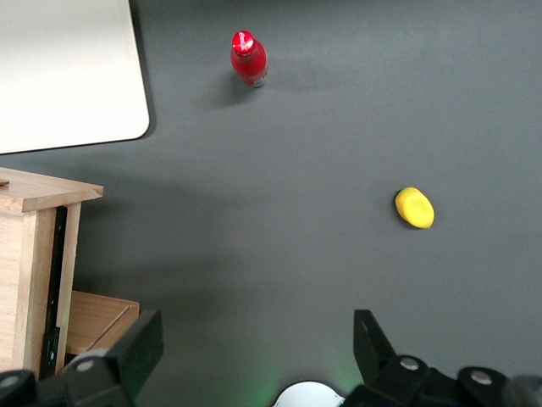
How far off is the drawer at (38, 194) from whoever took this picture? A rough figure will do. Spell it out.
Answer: thirty-five centimetres
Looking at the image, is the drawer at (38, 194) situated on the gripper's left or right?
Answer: left
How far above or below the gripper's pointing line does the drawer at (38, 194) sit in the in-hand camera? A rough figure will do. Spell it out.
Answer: up four centimetres
